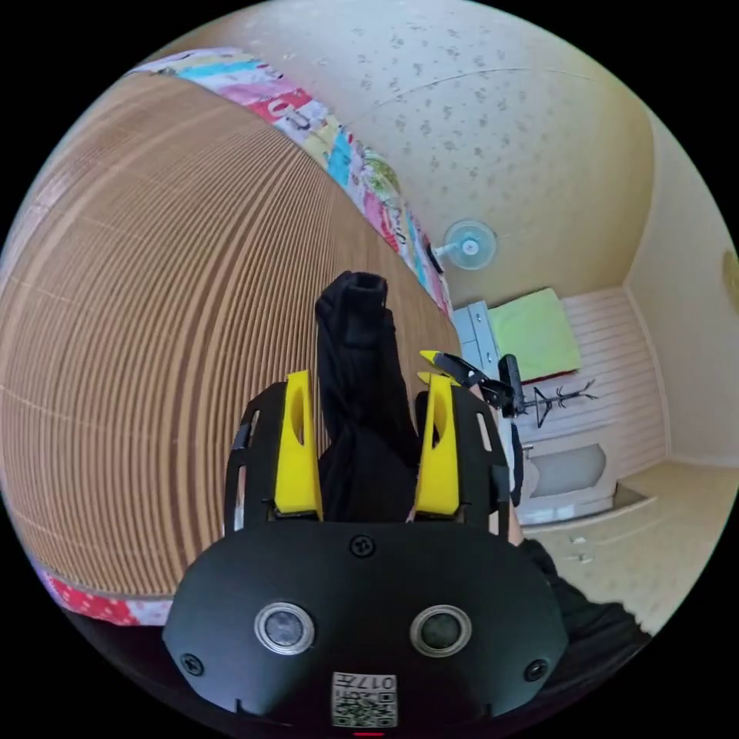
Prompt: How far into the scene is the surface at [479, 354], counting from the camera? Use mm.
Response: Roughly 1612 millimeters.

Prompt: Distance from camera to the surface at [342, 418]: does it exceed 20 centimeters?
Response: yes

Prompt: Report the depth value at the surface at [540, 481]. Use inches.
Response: 52.5 inches from the camera.

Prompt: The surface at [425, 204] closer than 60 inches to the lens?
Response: yes

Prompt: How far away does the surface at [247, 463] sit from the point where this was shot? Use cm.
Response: I'd say 7.1 centimeters.

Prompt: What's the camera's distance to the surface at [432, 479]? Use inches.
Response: About 2.7 inches from the camera.

